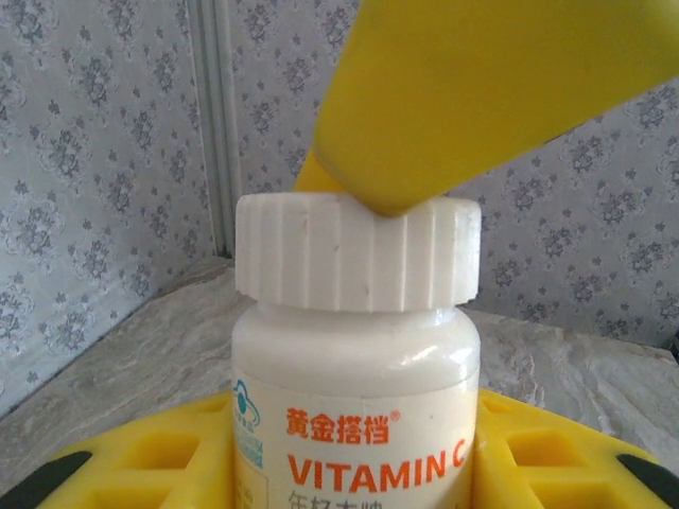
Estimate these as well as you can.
**Question:** In three-dimensional space, how far apart are the white cylindrical plastic vitamin bottle located at [354, 379] and the cap located at [312, 251]? Tell me briefly.
**Answer:** Roughly 0.7 inches.

**Question:** Tell me the width of the cap located at [312, 251] in the real world. Tell me briefly.
**Answer:** 0.6 inches or so.

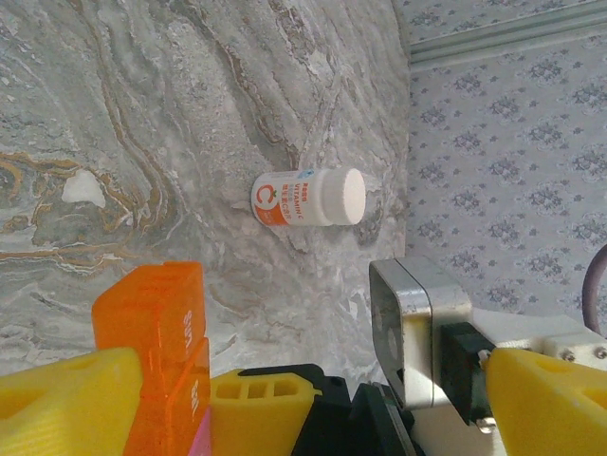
**Question:** Tell me the width of the white plastic vitamin bottle located at [310, 197] in the real world. Tell me briefly.
**Answer:** 1.6 inches or so.

